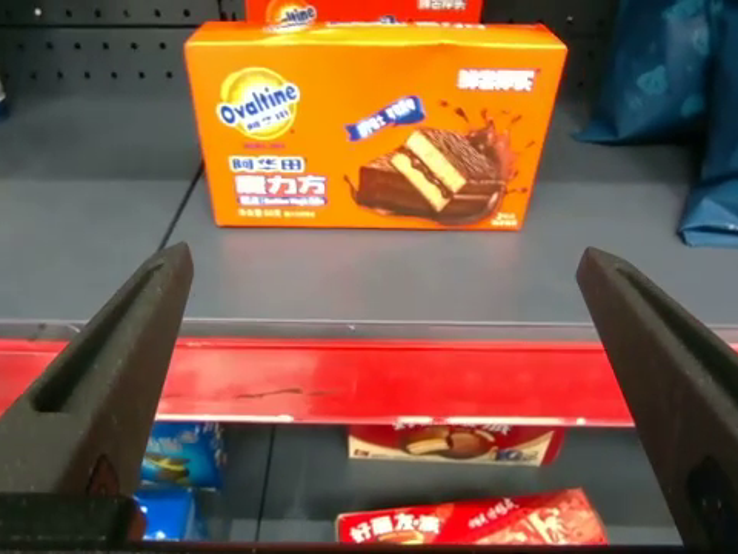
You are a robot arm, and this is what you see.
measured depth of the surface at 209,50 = 25 centimetres
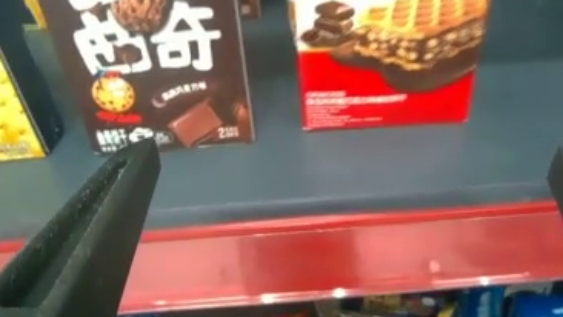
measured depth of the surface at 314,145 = 29 centimetres
